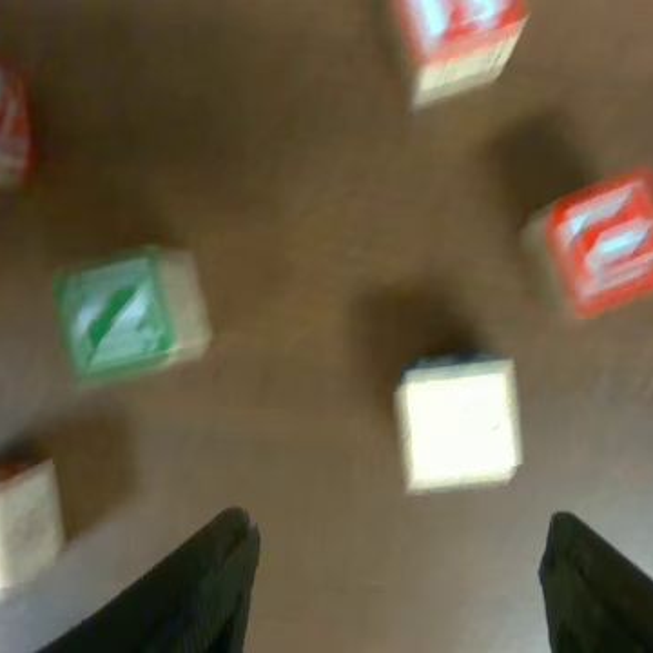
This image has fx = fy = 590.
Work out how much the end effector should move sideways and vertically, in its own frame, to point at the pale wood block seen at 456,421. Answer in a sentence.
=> Shift 1.7 cm to the right and 2.3 cm down.
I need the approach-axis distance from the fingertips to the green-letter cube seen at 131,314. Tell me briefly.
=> Estimated 7.9 cm.
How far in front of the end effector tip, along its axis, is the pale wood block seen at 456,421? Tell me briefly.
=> Around 6.8 cm forward.
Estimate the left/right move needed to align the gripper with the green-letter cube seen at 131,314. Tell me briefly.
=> 7.5 cm to the left.
